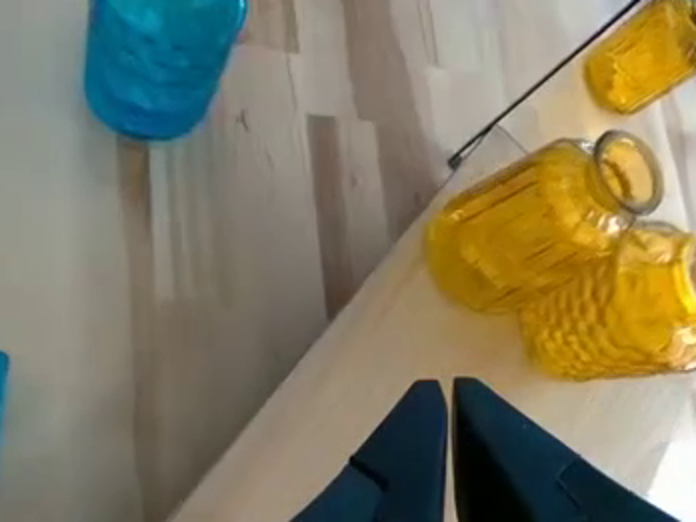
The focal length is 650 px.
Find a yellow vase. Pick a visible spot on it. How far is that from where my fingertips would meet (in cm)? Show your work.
Where the fingertips would meet: at (450, 403), depth ≈ 10.9 cm
Yellow vase: at (541, 221), depth ≈ 27.1 cm
Forward = object depth − fingertip depth = 27.1 − 10.9 = 16.2 cm
Right of the fingertips ≈ 5.4 cm
Down from the fingertips ≈ -4.8 cm
Distance = √(forward² + right² + down²) = √(16.2² + 5.4² + (-4.8)²) = 17.7 cm
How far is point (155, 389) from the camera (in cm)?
30.2
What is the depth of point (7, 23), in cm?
31.8
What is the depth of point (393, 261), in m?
0.325
